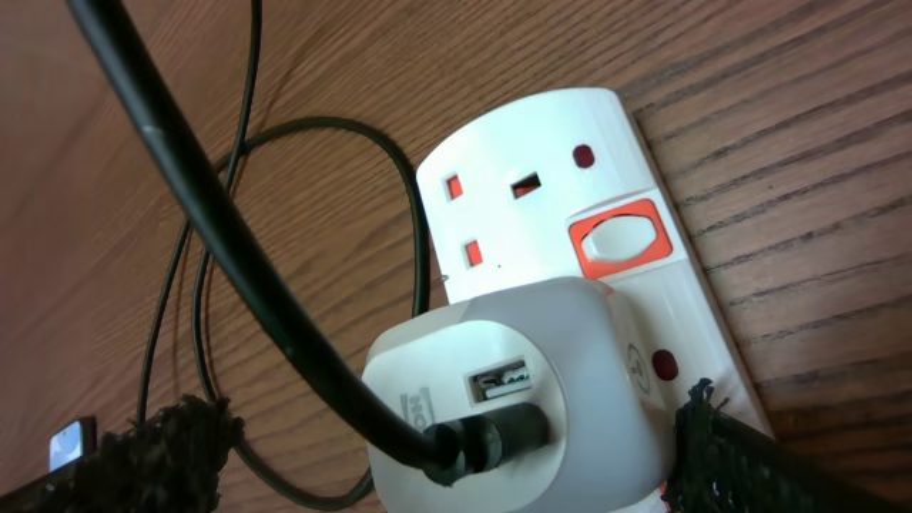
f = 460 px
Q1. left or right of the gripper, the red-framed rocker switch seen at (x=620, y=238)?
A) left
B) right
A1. B

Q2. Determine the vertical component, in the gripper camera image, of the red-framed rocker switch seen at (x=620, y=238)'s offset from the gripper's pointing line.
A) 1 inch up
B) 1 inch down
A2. A

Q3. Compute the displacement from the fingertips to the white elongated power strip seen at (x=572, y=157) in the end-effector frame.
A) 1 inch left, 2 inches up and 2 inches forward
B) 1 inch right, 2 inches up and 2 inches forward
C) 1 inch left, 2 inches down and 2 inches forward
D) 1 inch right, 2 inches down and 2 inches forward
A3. B

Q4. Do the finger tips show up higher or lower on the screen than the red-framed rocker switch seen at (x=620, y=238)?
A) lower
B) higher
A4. A

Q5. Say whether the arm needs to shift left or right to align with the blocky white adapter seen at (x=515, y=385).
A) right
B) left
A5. A

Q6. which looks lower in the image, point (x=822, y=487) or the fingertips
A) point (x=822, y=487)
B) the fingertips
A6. A

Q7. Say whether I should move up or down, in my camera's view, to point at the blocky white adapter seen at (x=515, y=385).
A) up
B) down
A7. A

